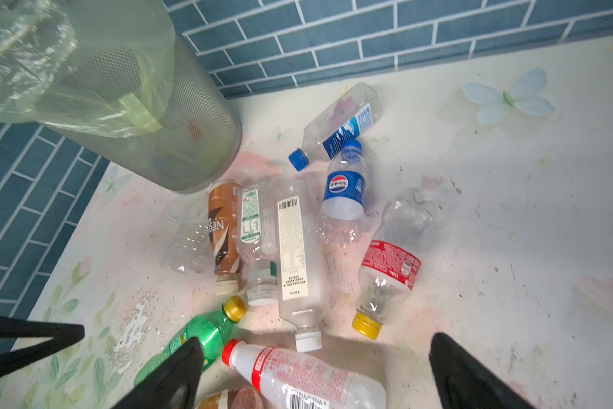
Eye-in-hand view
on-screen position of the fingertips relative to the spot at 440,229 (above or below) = below
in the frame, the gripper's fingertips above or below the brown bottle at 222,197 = below
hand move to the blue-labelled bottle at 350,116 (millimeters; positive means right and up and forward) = [60, 55, 316]
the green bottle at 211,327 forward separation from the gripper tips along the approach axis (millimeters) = 148
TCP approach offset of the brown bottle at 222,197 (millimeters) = 277
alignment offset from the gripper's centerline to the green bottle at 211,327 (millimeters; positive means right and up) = [-132, -171]
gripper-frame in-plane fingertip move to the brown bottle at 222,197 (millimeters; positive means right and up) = [-140, -54]
